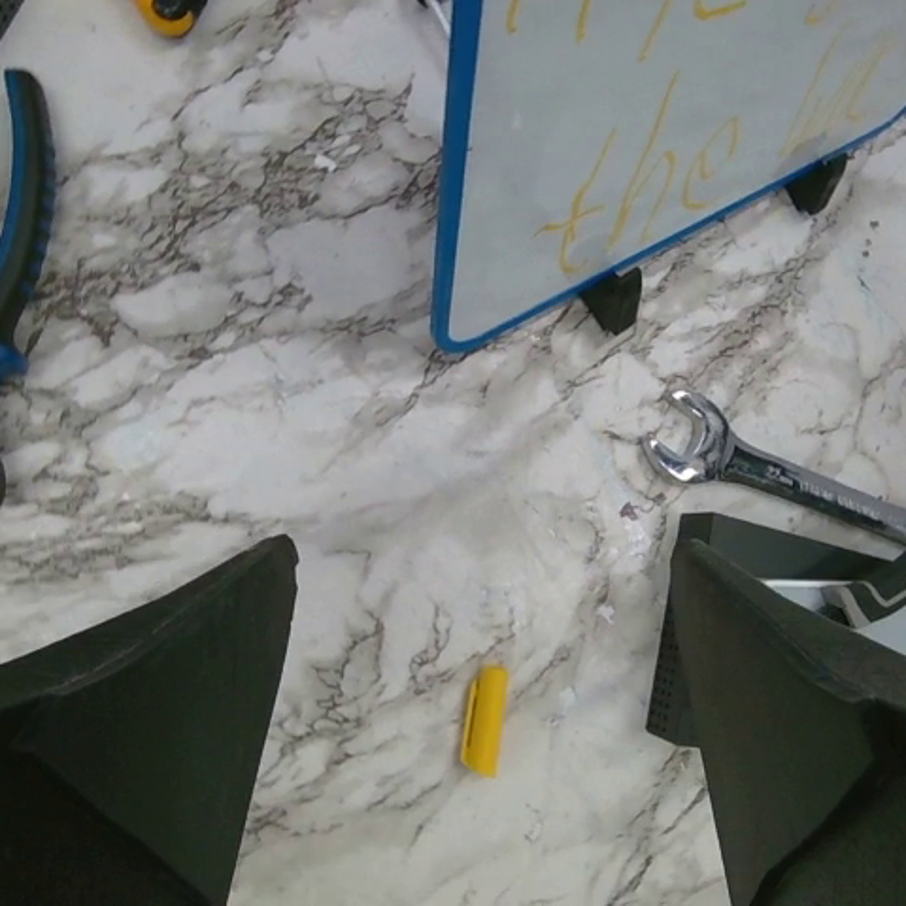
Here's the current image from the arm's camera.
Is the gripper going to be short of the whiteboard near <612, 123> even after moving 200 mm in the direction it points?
No
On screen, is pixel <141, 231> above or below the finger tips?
Above
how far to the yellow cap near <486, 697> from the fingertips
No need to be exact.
166 mm
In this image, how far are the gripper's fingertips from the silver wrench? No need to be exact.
222 mm
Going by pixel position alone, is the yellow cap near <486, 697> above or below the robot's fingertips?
Below
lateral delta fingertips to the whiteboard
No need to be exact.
Right by 37 mm
